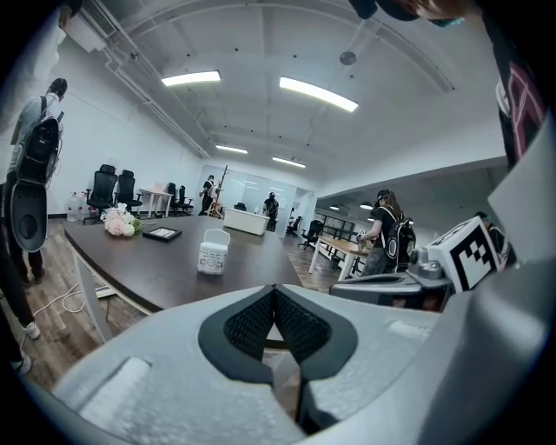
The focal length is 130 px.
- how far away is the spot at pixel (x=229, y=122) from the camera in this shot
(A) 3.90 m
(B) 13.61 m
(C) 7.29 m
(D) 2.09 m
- (A)
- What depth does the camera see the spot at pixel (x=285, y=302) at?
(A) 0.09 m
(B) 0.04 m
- (A)
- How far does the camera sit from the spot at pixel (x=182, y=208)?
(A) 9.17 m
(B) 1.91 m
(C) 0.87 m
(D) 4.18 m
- (D)
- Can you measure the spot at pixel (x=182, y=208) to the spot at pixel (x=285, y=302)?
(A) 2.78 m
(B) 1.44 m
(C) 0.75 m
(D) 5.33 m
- (D)
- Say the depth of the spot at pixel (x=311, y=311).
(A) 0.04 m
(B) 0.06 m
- (B)
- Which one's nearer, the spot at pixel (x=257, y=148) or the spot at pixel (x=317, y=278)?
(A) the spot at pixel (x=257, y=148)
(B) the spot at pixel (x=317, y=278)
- (B)
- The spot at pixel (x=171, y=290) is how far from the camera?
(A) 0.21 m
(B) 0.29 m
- (A)
